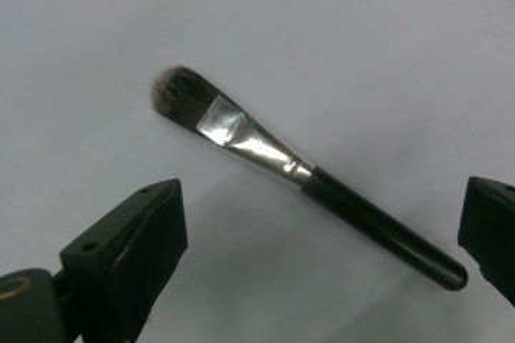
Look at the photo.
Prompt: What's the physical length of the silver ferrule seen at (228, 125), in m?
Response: I make the silver ferrule seen at (228, 125) about 0.05 metres.

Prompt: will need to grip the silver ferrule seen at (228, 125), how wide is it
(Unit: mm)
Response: It's about 13 millimetres across.

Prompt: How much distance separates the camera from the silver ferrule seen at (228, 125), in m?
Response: 0.12 metres.

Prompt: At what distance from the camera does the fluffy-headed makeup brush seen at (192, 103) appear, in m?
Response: 0.12 metres or so.

